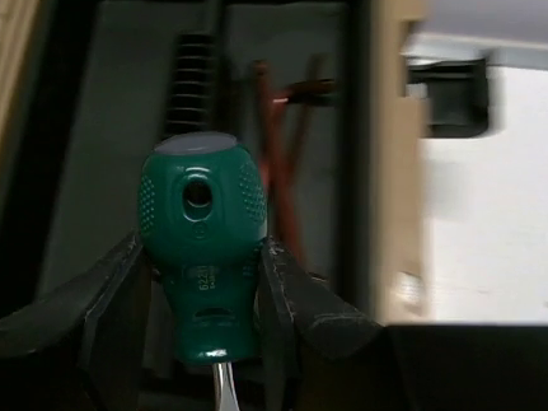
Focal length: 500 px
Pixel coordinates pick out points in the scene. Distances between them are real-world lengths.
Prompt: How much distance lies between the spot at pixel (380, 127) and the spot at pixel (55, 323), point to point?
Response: My estimate is 21.5 centimetres.

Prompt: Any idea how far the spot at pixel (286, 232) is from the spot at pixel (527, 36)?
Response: Straight line: 35.6 centimetres.

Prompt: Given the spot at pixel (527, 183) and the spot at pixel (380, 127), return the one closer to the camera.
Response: It looks like the spot at pixel (380, 127) is nearer.

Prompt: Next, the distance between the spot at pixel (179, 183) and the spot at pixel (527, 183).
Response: I'd say 40.7 centimetres.

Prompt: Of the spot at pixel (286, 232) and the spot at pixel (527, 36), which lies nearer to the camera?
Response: The spot at pixel (286, 232) is nearer the lens.

